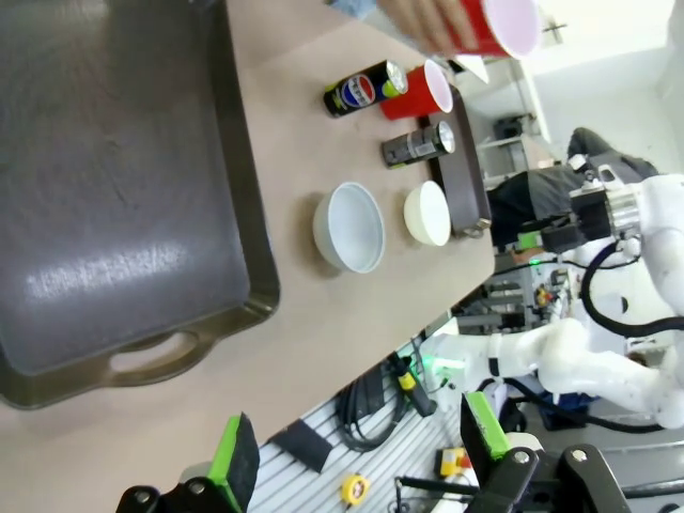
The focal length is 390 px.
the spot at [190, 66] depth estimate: 0.368 meters
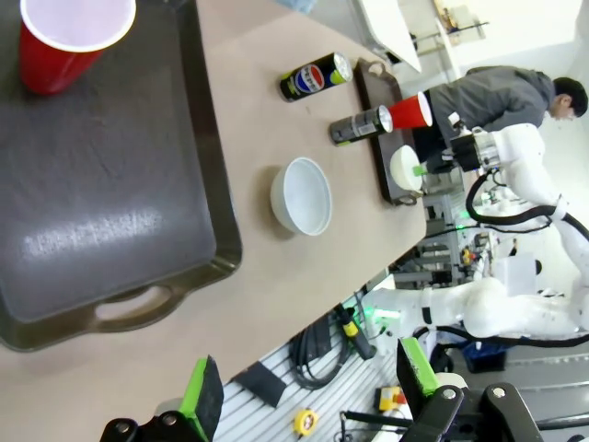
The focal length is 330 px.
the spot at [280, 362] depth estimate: 0.668 meters
